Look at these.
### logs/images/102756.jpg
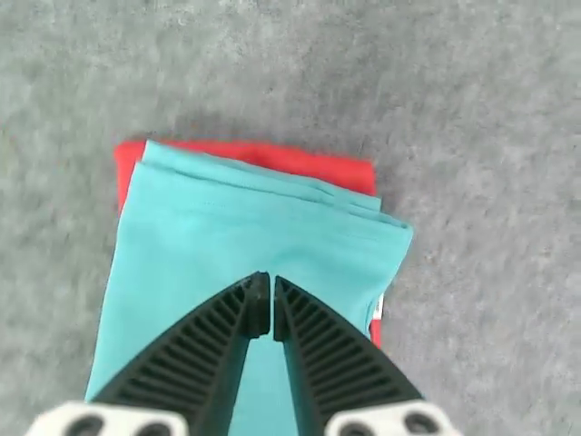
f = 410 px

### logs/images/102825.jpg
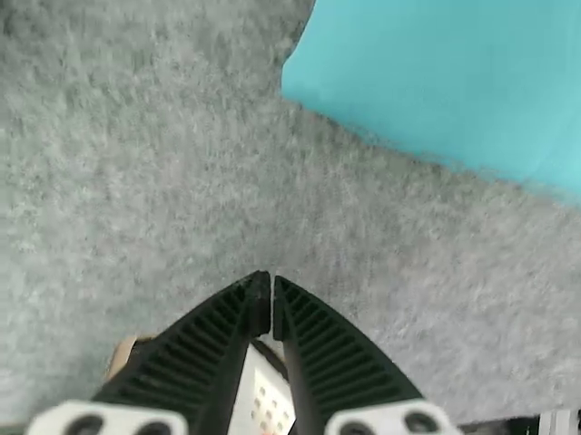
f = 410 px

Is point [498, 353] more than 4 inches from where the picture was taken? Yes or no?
yes
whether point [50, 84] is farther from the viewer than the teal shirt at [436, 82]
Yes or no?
yes
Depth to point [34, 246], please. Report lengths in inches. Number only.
8.6
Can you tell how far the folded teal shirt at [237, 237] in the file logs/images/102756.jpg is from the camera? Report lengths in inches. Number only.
8.1
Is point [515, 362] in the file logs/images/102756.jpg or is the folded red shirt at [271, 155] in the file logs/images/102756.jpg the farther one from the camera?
point [515, 362] in the file logs/images/102756.jpg
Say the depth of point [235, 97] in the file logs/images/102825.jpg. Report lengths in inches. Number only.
7.8
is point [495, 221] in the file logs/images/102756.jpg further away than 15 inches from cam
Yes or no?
no
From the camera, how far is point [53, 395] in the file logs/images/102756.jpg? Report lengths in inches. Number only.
9.2
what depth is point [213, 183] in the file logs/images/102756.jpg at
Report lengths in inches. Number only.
7.9
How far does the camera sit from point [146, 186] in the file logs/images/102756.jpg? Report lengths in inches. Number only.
7.9
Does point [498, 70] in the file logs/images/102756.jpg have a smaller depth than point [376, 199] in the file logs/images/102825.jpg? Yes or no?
no
